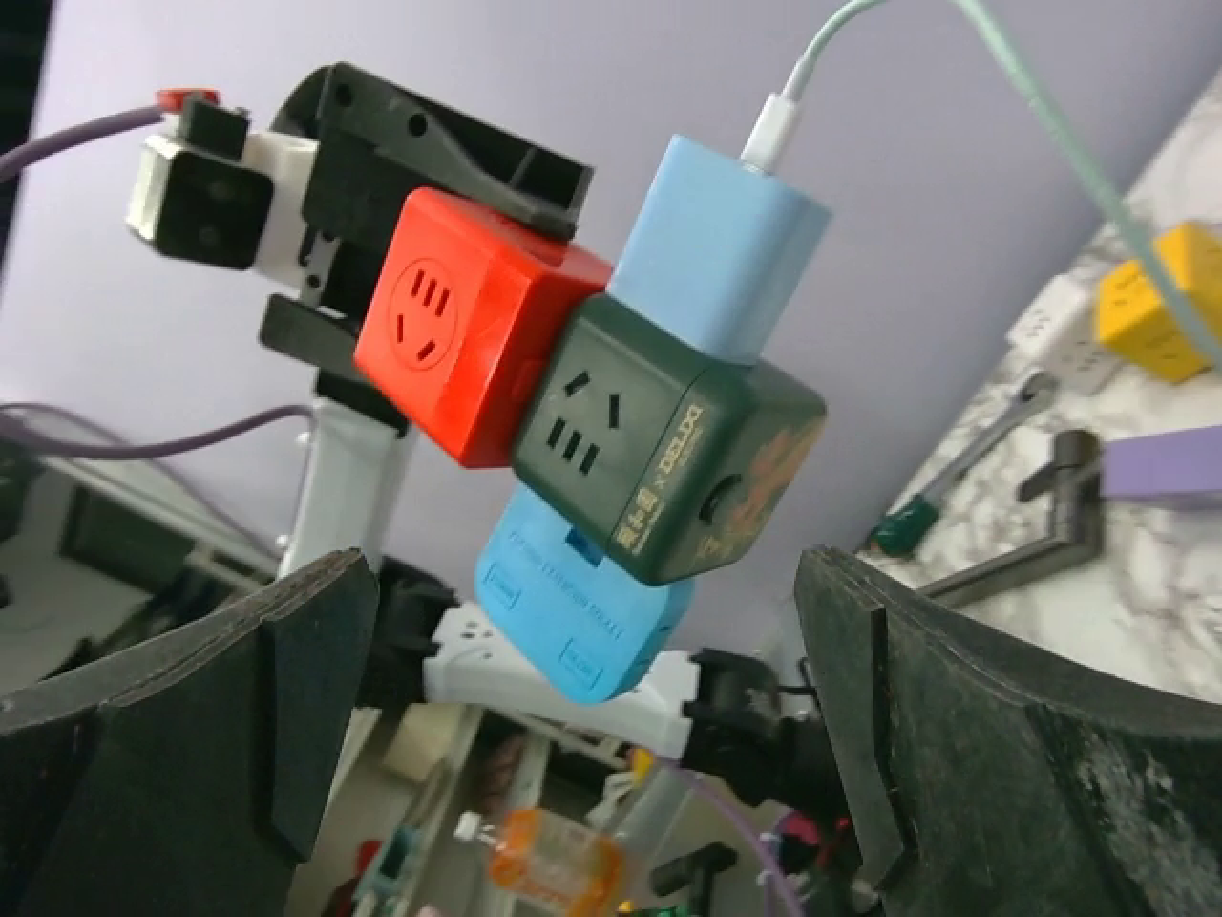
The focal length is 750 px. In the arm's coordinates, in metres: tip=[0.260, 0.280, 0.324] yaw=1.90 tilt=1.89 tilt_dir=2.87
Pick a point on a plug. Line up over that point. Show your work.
Plug: at (478, 295)
Spot straight below the gripper: right of the image
Offset right in the image ≈ 0.032 m (measured in the arm's xy plane; from this camera angle, the point appears left of the landing spot)
Offset up in the image ≈ 0.042 m
Image right, in the arm's axes = (cos(yaw), sin(yaw)) = (cos(1.90), sin(1.90)) = (-0.323, 0.946)
Image up, in the arm's axes = (-sin(yaw), cos(yaw)) = (-0.946, -0.323)
Move = offset right × image right + offset up × image up = 0.032 × (-0.323, 0.946) + 0.042 × (-0.946, -0.323) = (-0.050, 0.017) m
Goal = tip + move = (0.260, 0.280) + (-0.050, 0.017) = (0.210, 0.297) m
Distance to move = √((-0.050)² + 0.017²) = 0.053 m
Lined up already (within 0.02 m)? 0.053 ≥ 0.02, so no
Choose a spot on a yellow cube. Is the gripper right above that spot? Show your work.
Yellow cube: at (1135, 325)
Spot straight below the gripper: right of the image
Offset right in the image ≈ 0.190 m (measured in the arm's xy plane; from this camera angle, the point appears left of the landing spot)
Offset up in the image ≈ 0.300 m
Image right, in the arm's axes = (cos(yaw), sin(yaw)) = (cos(1.90), sin(1.90)) = (-0.323, 0.946)
Image up, in the arm's axes = (-sin(yaw), cos(yaw)) = (-0.946, -0.323)
Move = offset right × image right + offset up × image up = 0.190 × (-0.323, 0.946) + 0.300 × (-0.946, -0.323) = (-0.345, 0.083) m
Goal = tip + move = (0.260, 0.280) + (-0.345, 0.083) = (-0.085, 0.363) m
Distance to move = √((-0.345)² + 0.083²) = 0.355 m
Lined up (within 0.02 m)? 0.355 ≥ 0.02, so no
